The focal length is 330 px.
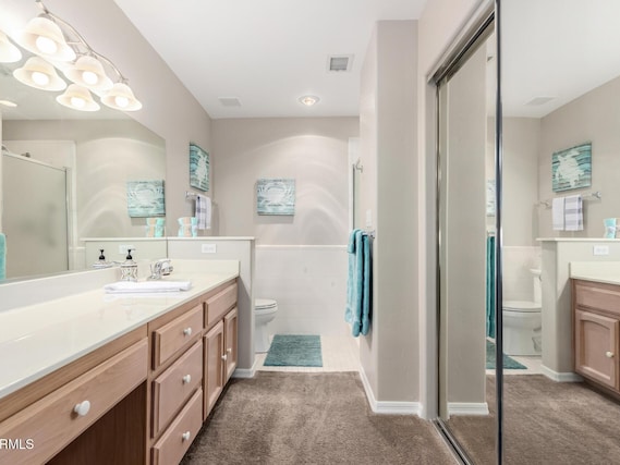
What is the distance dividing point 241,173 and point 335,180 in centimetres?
106

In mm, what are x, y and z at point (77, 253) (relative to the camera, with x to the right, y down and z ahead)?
(-1145, 102, 1588)

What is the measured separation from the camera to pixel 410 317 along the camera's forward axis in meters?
1.99

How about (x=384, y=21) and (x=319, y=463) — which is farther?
(x=384, y=21)

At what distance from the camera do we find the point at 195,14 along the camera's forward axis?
1.98 metres

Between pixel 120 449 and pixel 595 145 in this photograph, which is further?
pixel 120 449

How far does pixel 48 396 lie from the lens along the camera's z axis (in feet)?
2.30

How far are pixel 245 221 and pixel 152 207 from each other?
1.43 metres

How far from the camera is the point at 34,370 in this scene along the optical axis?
65 cm

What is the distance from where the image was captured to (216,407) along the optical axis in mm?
2003

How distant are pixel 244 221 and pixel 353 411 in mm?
2288

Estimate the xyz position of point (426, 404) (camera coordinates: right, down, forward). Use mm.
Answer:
(670, 992, 1890)

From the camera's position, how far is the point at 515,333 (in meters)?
1.19

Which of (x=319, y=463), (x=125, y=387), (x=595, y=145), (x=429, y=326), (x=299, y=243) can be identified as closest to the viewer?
(x=595, y=145)

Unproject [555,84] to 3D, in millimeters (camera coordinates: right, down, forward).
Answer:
(709, -429, 956)

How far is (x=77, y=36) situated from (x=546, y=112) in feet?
6.43

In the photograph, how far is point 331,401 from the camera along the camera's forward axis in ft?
6.89

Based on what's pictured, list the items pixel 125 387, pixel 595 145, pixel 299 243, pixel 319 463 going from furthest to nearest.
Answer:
pixel 299 243 → pixel 319 463 → pixel 125 387 → pixel 595 145

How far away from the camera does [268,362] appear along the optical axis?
8.99ft

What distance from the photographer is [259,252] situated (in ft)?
11.7

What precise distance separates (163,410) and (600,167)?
1.57 meters

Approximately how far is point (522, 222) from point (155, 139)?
2.31 meters

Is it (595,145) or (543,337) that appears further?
(543,337)
